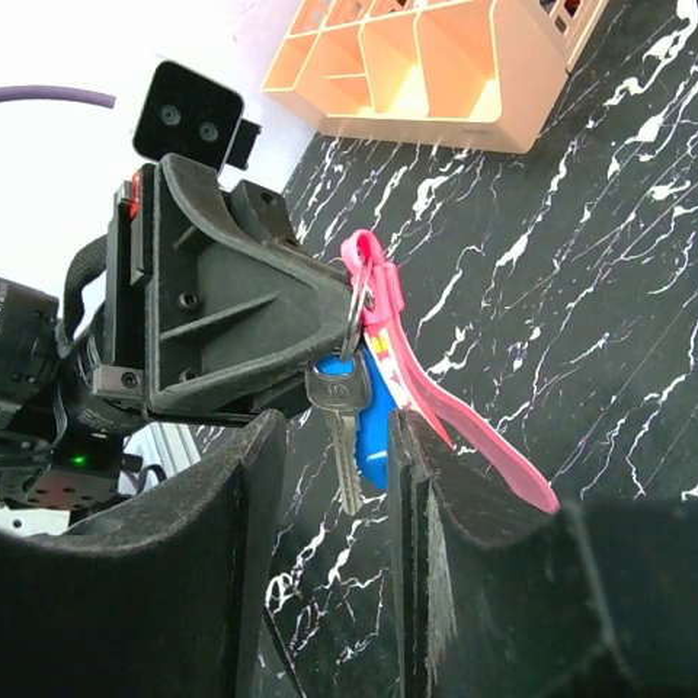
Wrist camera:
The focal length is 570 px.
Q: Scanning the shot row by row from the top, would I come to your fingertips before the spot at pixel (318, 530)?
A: Yes
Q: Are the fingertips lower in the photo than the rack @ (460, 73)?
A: Yes
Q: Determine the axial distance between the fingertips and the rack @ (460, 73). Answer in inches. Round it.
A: About 15 inches
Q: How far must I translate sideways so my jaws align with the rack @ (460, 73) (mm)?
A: Right 90 millimetres
